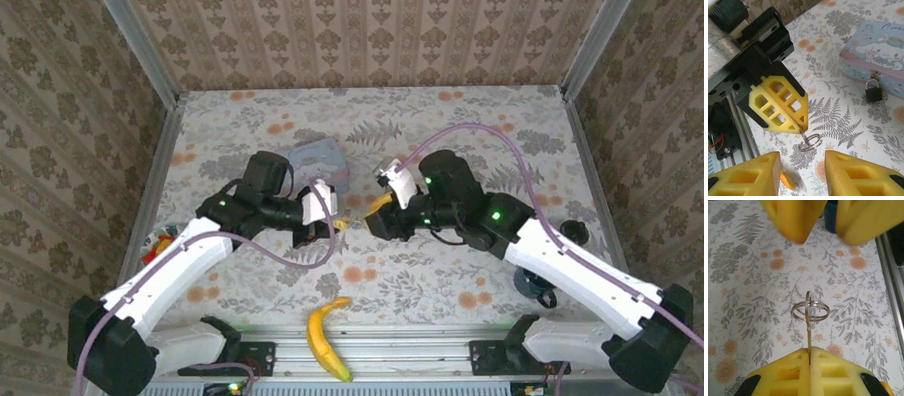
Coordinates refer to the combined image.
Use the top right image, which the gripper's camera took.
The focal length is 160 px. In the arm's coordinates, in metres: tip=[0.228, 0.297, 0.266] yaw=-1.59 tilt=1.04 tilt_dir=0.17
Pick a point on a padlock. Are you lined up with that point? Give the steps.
Padlock: pixel (873, 93)
Going straight down, the gripper lands at: (843, 186)
Error right in the image: about 0.091 m
Error up in the image: about 0.170 m
Image right, in the arm's axes = (cos(yaw), sin(yaw)) = (cos(-1.59), sin(-1.59)) = (-0.019, -1.000)
Image up, in the arm's axes = (-sin(yaw), cos(yaw)) = (1.000, -0.019)
Move = error right * image right + error up * image up = 0.091 * (-0.019, -1.000) + 0.170 * (1.000, -0.019) = (0.168, -0.094) m
New position = tip + move = (0.228, 0.297) + (0.168, -0.094) = (0.396, 0.203) m
Length of the move = sqrt(0.168^2 + (-0.094)^2) = 0.193 m
Lined up (within 0.02 m)? 0.193 >= 0.02, so no
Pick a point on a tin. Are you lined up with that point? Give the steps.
Tin: pixel (889, 61)
Going straight down, the gripper lands at: (843, 186)
Error right in the image: about 0.127 m
Error up in the image: about 0.203 m
Image right, in the arm's axes = (cos(yaw), sin(yaw)) = (cos(-1.59), sin(-1.59)) = (-0.019, -1.000)
Image up, in the arm's axes = (-sin(yaw), cos(yaw)) = (1.000, -0.019)
Move = error right * image right + error up * image up = 0.127 * (-0.019, -1.000) + 0.203 * (1.000, -0.019) = (0.201, -0.131) m
New position = tip + move = (0.228, 0.297) + (0.201, -0.131) = (0.429, 0.166) m
Length of the move = sqrt(0.201^2 + (-0.131)^2) = 0.240 m
Lined up (within 0.02 m)? 0.240 >= 0.02, so no
